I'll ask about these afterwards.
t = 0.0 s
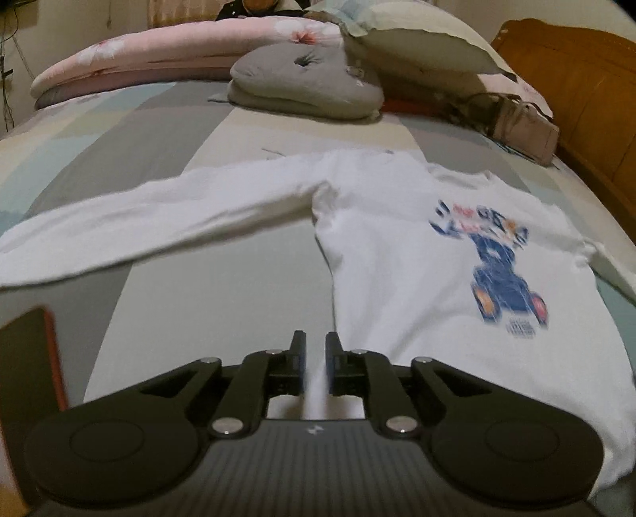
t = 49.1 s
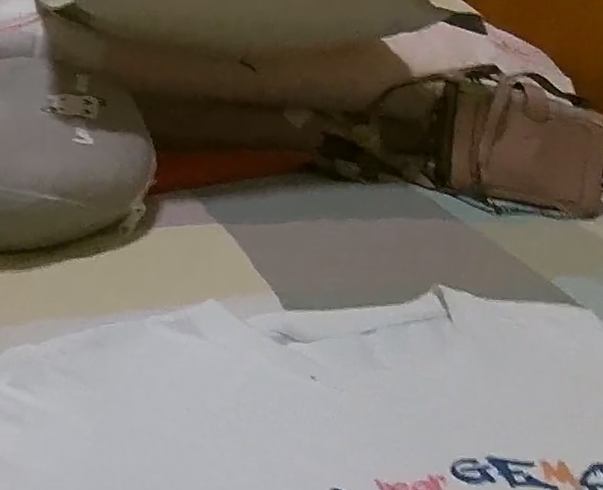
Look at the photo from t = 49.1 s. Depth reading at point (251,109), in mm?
about 727 millimetres

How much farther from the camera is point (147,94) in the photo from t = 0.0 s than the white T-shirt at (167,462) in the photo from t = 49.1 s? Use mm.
334 millimetres

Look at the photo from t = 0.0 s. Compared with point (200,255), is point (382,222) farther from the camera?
yes

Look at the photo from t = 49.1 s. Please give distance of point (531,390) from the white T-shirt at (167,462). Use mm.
about 197 millimetres

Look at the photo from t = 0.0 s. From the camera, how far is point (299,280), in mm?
about 235 millimetres

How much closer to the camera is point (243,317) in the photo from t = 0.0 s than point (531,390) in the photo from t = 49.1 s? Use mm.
119 millimetres

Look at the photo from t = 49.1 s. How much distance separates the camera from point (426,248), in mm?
about 517 millimetres

